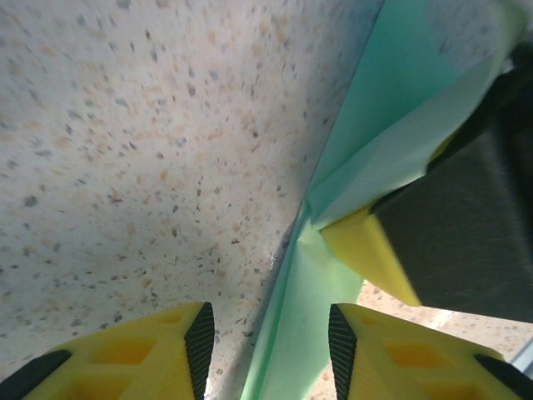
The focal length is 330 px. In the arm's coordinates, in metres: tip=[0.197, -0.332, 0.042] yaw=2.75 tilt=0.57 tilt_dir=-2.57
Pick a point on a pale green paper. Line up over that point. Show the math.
Pale green paper: at (289, 358)
Going straight down, the gripper lands at: (242, 288)
Error right in the picture ≈ 0.019 m
Error up in the picture ≈ -0.031 m
Picture right, in the arm's axes = (cos(yaw), sin(yaw)) = (cos(2.75), sin(2.75)) = (-0.924, 0.382)
Picture up, in the arm's axes = (-sin(yaw), cos(yaw)) = (-0.382, -0.924)
Move = error right × picture right + error up × picture up = 0.019 × (-0.924, 0.382) + (-0.031) × (-0.382, -0.924) = (-0.006, 0.036) m
New position = tip + move = (0.197, -0.332) + (-0.006, 0.036) = (0.191, -0.296) m
Distance to move = √((-0.006)² + 0.036²) = 0.036 m
Lined up before moving (within 0.02 m)? 0.036 ≥ 0.02, so no
